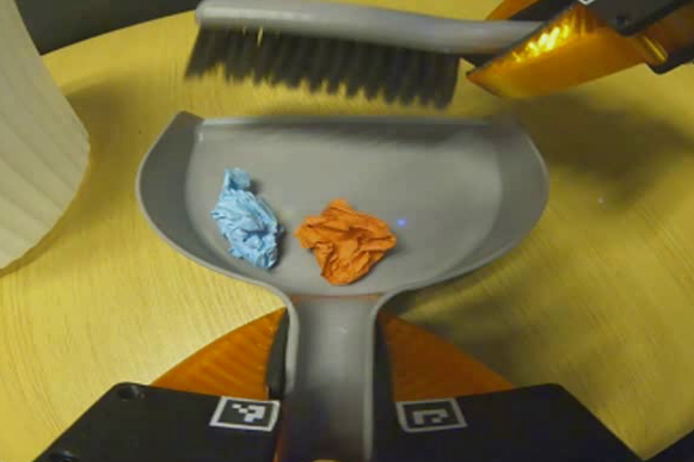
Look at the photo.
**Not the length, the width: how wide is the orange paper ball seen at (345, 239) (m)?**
Looks like 0.038 m.

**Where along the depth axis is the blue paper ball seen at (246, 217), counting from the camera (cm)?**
Looks like 19.1 cm.

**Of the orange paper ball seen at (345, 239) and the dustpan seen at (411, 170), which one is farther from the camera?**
The dustpan is further away.

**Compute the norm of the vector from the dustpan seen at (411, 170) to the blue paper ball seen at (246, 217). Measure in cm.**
Estimated: 10.0 cm.

